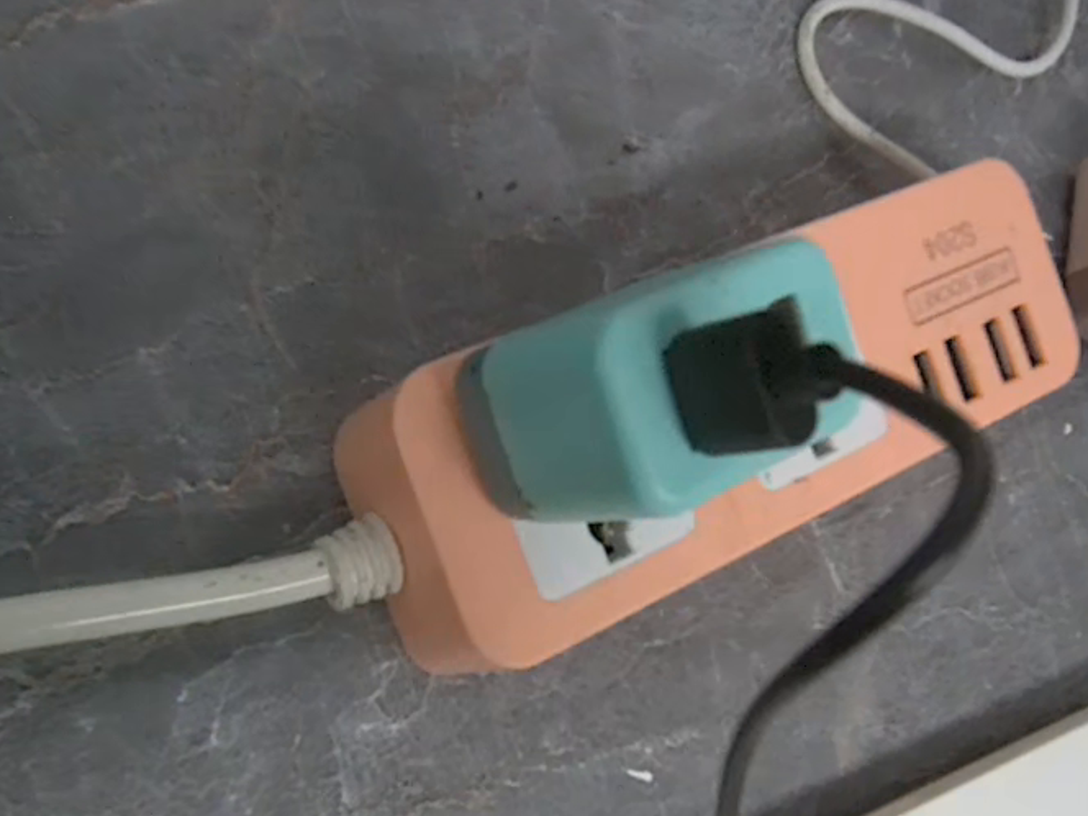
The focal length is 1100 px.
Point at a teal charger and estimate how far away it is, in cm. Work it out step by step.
Location: (571, 412)
Edges: (624, 290), (707, 500)
Apparent span = √((707 − 624)² + (500 − 290)²) = 226 px
Real span ≈ 2.8 cm
Distance from the camera = focal length × real span / apparent span = 1100 × 2.8 / 226 = 13.6 cm
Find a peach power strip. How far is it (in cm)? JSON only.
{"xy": [942, 261], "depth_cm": 22.0}
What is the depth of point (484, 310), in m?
0.214
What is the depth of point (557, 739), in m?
0.211
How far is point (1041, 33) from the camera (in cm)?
29.3
